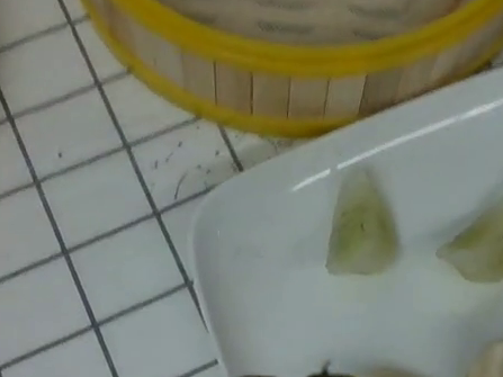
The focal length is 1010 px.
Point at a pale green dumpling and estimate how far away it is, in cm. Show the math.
Position in the image: (361, 234)
Endpoints: (333, 221), (393, 221)
Size in the image = 393 - 333 = 60 px
Physical size ≈ 2.8 cm
Depth = focal length * physical size / size in the image = 1010 * 2.8 / 60 = 47.1 cm
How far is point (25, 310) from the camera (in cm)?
47.6
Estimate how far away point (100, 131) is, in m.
0.515
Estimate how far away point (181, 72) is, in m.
0.485
